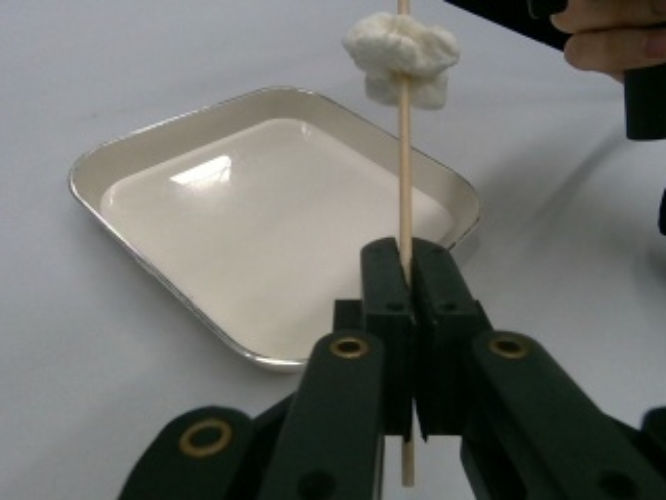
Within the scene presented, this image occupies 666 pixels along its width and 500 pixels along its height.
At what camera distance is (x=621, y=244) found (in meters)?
0.246

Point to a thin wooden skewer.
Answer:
(406,178)

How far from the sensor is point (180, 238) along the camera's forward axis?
0.202 meters

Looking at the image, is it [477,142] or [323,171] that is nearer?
[323,171]

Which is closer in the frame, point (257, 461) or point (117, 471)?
point (257, 461)

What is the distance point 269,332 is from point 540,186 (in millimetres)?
197

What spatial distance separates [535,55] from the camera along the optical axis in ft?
1.437

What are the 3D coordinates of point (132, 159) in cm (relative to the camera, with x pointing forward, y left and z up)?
(22.2, 9.7, 4.4)

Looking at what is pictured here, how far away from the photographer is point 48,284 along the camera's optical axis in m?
0.178

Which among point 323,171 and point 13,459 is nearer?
point 13,459

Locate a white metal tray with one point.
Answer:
(121, 157)

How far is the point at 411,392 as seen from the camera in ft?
0.269

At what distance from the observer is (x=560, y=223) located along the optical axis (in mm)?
252

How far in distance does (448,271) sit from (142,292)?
5.27 inches

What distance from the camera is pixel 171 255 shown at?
19.4cm

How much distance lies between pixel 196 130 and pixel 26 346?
13.3 centimetres

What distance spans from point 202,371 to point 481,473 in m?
0.116

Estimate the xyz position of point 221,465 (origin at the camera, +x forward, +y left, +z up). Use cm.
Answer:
(5.3, 1.3, -2.5)

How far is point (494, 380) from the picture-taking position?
0.062 meters
